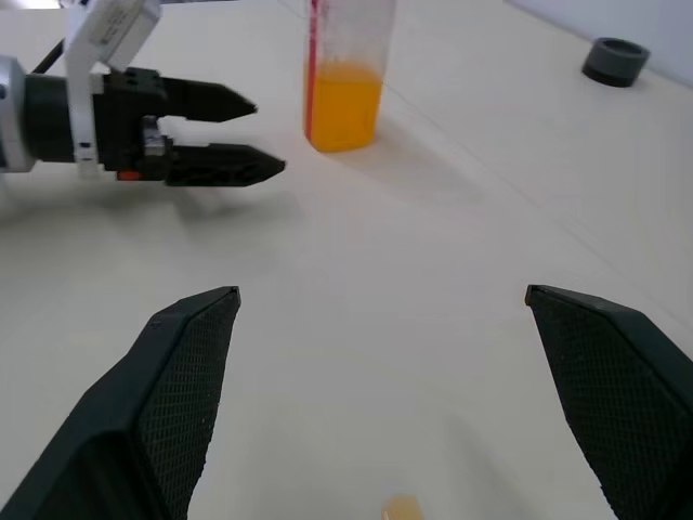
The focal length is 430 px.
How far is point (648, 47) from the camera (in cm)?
56.4
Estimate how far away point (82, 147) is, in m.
0.24
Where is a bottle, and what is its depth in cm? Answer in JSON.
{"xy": [350, 31], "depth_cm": 29.3}
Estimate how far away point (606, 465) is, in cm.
7.3
